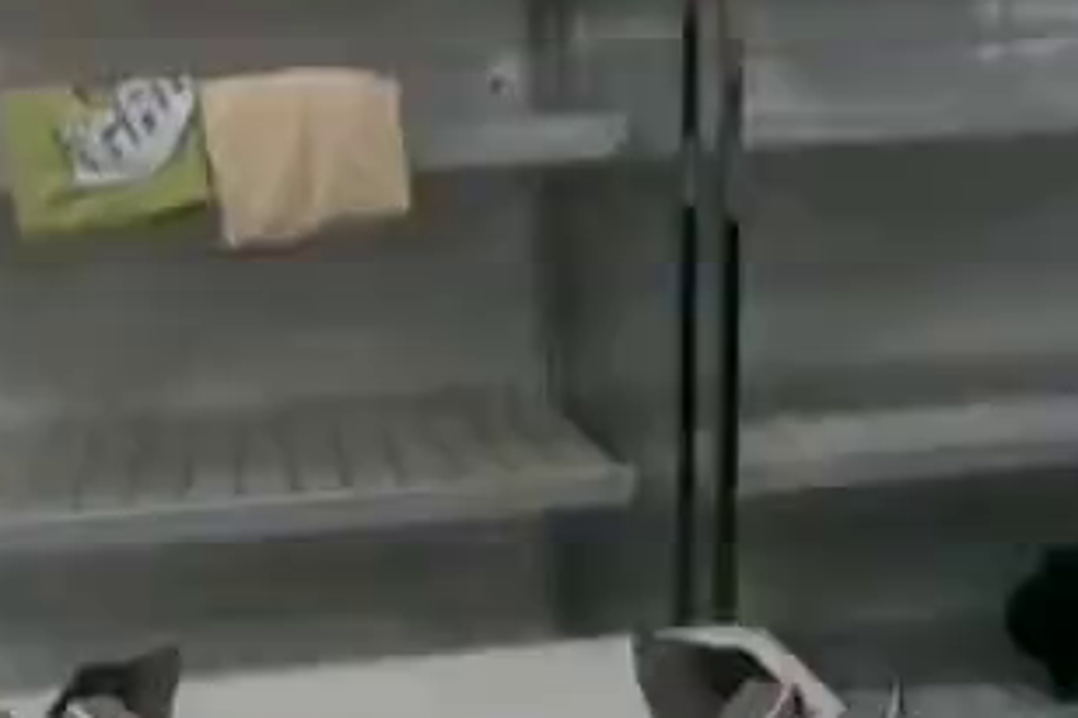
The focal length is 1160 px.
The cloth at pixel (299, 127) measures 0.19 m across.
